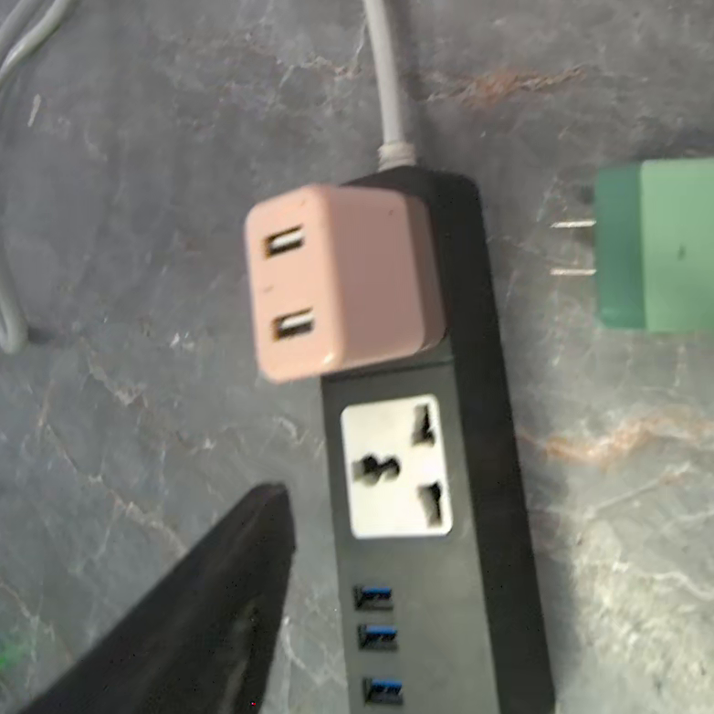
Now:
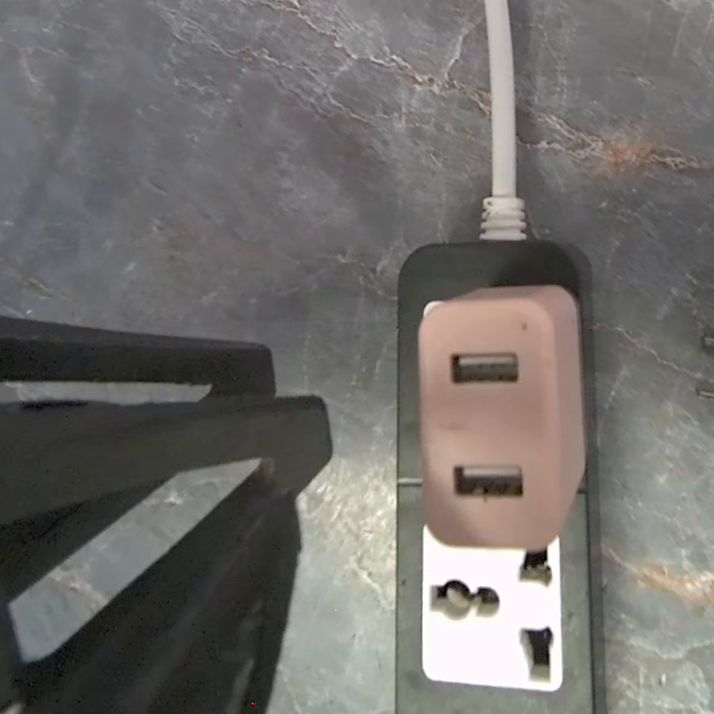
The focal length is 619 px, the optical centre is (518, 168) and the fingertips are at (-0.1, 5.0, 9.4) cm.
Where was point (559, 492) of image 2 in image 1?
[338, 323]
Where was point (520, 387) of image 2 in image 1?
[305, 248]
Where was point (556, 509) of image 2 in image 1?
[334, 336]
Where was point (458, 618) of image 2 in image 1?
[372, 485]
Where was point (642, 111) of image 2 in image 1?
[503, 48]
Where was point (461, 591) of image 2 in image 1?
[373, 463]
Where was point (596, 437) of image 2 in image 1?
[500, 334]
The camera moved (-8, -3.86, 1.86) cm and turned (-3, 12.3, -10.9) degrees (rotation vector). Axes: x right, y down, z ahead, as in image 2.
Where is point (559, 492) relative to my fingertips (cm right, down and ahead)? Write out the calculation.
Match in image 1: (338, 323)
Lens distortion: small
With the camera's turn undone = (338, 323) rotated by (3, -12.3, 10.9) degrees = (159, 249)
Parallax in x = 159 - 559 = -400 px
Pixels from centre = 159 - 518 = -359 px
Depth = (focal length * move right - pixels from centre * move ahead) / parallax = (619 * (-8) - (-359) * 1.86) / (-400) = (-4952 - (-667.74)) / (-400) = -4284.26 / (-400) = 10.7 cm
Right of the camera ~ 0.7 cm
Down from the camera ~ 5.3 cm
From the fingertips = (right, down, depth) - fingertips = (0.7, 5.3, 10.7) - (-0.1, 5.0, 9.4) = (0.8, 0.3, 1.3) cm
Between the fingers? maybe
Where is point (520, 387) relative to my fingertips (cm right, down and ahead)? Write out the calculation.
Match in image 1: (305, 248)
Lens distortion: small
With the camera's turn undone = (305, 248) rotated by (3, -12.3, 10.9) degrees = (134, 163)
Parallax in x = 134 - 520 = -386 px
Pixels from centre = 134 - 518 = -384 px
Depth = (focal length * move right - pixels from centre * move ahead) / parallax = (619 * (-8) - (-384) * 1.86) / (-386) = (-4952 - (-714.24)) / (-386) = -4237.76 / (-386) = 11.0 cm
Right of the camera ~ 0.0 cm
Down from the camera ~ 3.7 cm
From the fingertips = (right, down, depth) - fingertips = (0.0, 3.7, 11.0) - (-0.1, 5.0, 9.4) = (0.1, -1.3, 1.6) cm
Between the fingers? no
